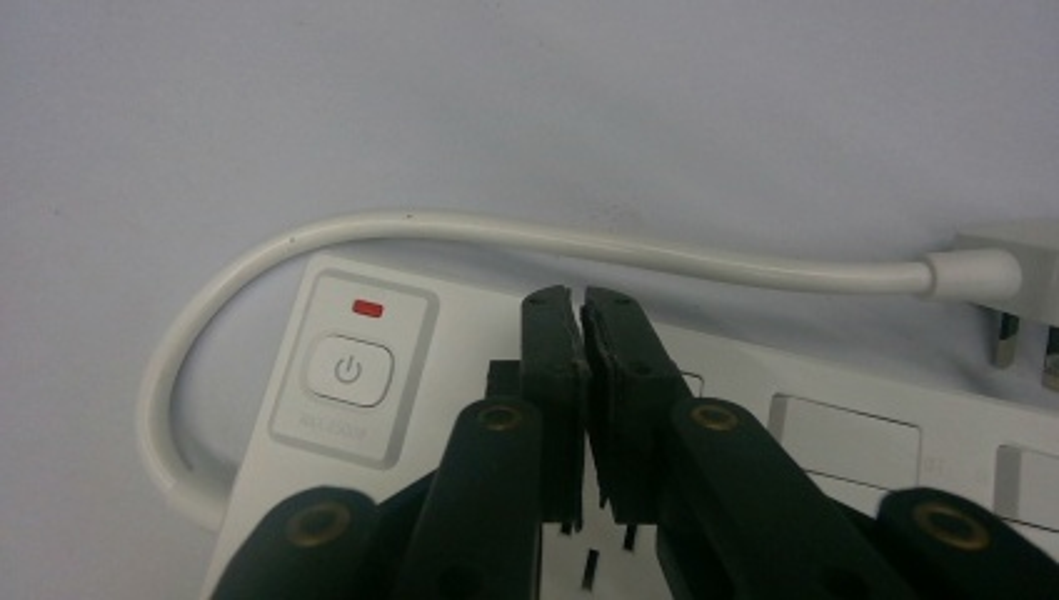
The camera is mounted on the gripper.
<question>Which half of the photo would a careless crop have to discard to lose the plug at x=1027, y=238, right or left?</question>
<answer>Right.</answer>
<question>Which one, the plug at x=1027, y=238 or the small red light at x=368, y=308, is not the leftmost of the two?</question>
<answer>The plug.</answer>
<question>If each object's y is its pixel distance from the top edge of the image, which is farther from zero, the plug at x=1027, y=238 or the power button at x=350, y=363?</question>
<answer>The power button.</answer>
